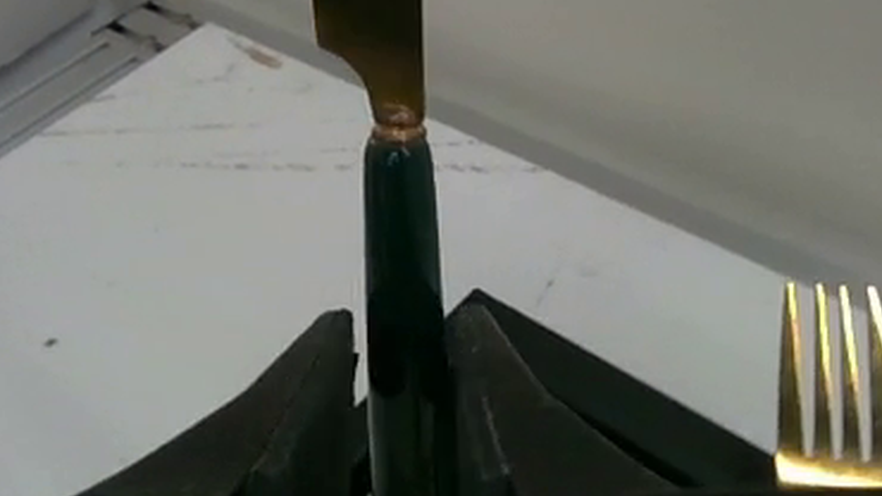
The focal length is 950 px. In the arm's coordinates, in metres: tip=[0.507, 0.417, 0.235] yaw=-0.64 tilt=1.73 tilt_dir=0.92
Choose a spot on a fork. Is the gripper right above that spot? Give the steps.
Fork: at (818, 463)
Where the gripper would land: (405, 328)
Offset right in the image: about 0.079 m
Offset up in the image: about 0.006 m, ignoring height (the point only appears below the landing spot because of the viewpoint)
Image right, in the arm's axes = (cos(yaw), sin(yaw)) = (cos(-0.64), sin(-0.64)) = (0.802, -0.597)
Image up, in the arm's axes = (-sin(yaw), cos(yaw)) = (0.597, 0.802)
Move = offset right * image right + offset up * image up = 0.079 * (0.802, -0.597) + 0.006 * (0.597, 0.802) = (0.067, -0.042) m
Goal = tip + move = (0.507, 0.417) + (0.067, -0.042) = (0.574, 0.375) m
Distance to move = sqrt(0.067^2 + (-0.042)^2) = 0.079 m
Lined up (within 0.02 m)? 0.079 >= 0.02, so no
